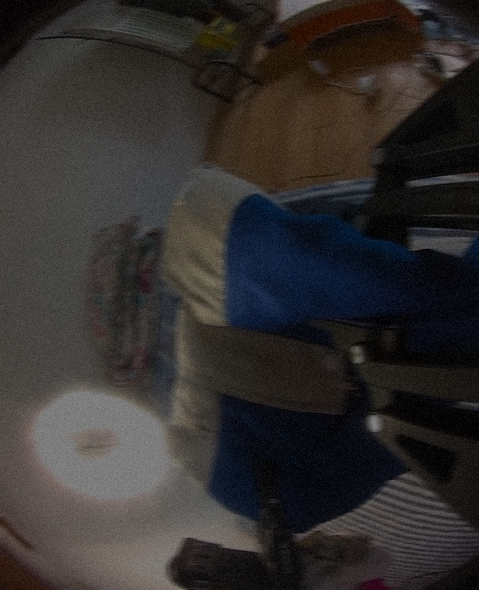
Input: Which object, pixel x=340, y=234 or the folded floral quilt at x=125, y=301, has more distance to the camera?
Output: folded floral quilt at x=125, y=301
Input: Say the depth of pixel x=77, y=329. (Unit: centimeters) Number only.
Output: 107.1
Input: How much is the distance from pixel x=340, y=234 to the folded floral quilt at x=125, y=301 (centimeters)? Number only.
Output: 99.2
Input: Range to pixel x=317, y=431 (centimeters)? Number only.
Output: 14.5
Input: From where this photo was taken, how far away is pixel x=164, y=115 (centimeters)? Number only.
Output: 132.4
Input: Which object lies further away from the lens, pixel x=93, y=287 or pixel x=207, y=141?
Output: pixel x=207, y=141
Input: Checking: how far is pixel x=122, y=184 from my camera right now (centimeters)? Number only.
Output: 126.0
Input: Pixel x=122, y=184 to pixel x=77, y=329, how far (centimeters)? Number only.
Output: 100.3
